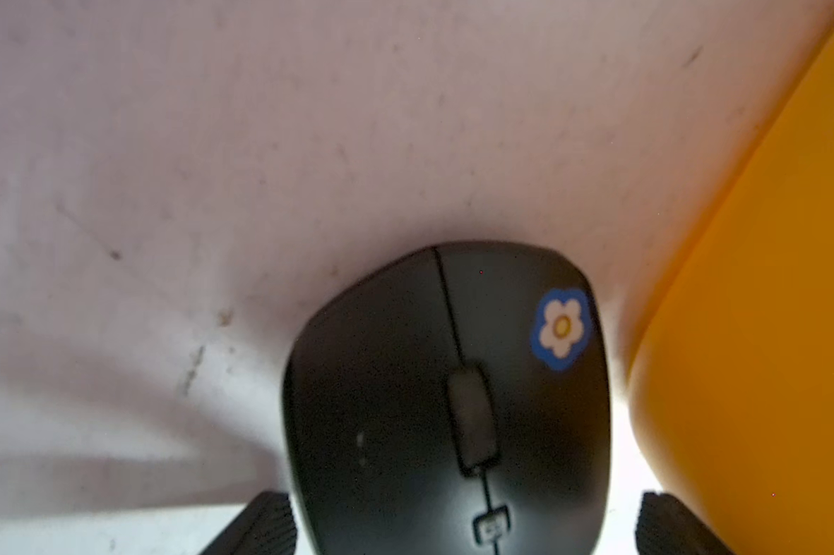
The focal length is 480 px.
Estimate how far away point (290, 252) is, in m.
0.07
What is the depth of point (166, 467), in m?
0.09
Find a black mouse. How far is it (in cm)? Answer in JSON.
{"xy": [446, 444], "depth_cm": 7.4}
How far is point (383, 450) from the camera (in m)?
0.07
